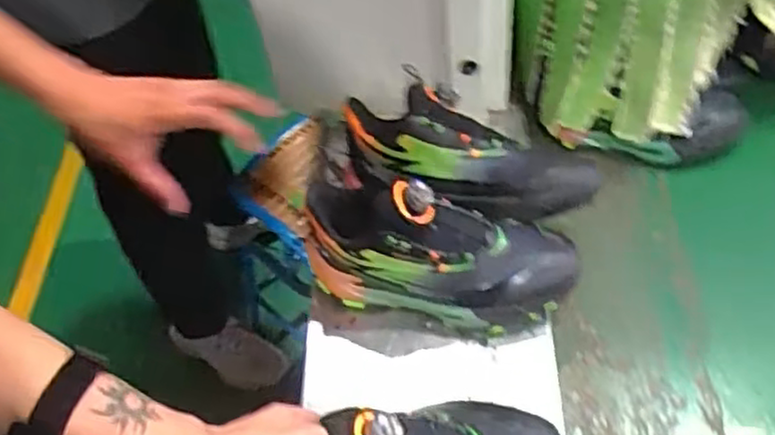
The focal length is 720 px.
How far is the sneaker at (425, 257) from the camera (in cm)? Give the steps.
Edges: (303, 211), (578, 277)
Real span across the line of sight ≈ 26.3 cm
Span in the image = √((578 - 303)² + (277 - 211)²) = 283 px
Depth = focal length · real span / span in the image = 720 · 26.3 / 283 = 66.9 cm
